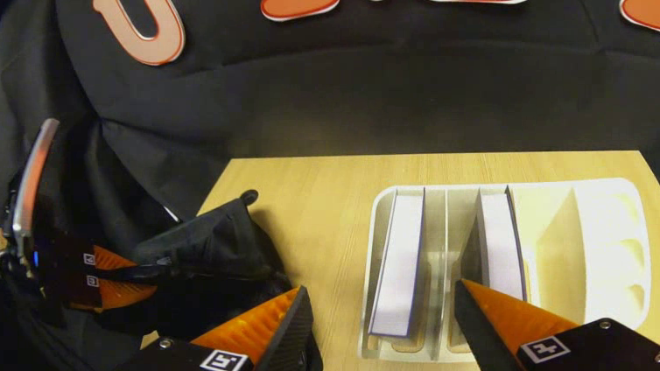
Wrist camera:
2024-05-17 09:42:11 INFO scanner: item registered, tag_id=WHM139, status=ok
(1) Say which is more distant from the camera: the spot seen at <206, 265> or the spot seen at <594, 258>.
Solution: The spot seen at <206, 265>
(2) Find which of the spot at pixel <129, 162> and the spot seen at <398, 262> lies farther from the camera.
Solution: The spot at pixel <129, 162>
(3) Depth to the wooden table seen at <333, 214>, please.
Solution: 560mm
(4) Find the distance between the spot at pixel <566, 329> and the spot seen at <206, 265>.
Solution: 491mm
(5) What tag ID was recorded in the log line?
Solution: WHM139
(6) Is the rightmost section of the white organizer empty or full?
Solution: It's empty.
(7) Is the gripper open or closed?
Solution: The gripper is open.
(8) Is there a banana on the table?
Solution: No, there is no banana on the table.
